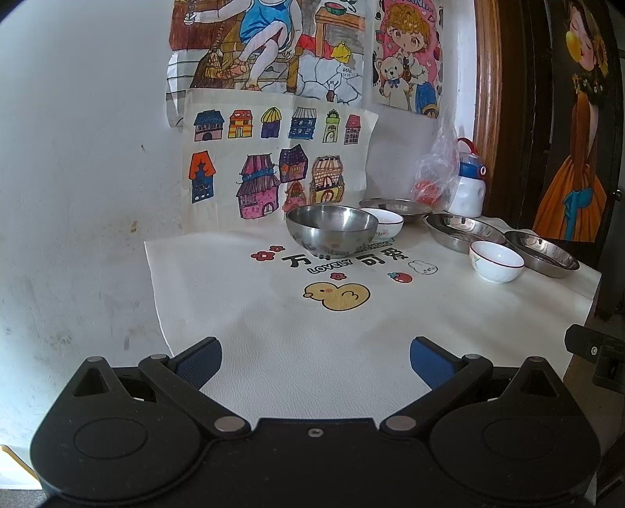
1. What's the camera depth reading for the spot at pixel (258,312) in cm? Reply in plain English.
That's 27.4 cm.
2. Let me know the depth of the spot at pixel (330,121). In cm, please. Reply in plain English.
50.0 cm, roughly.
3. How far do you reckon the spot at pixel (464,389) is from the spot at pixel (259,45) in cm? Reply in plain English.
I get 51.1 cm.
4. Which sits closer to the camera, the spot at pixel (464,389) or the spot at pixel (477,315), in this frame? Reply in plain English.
The spot at pixel (464,389), by the look of it.
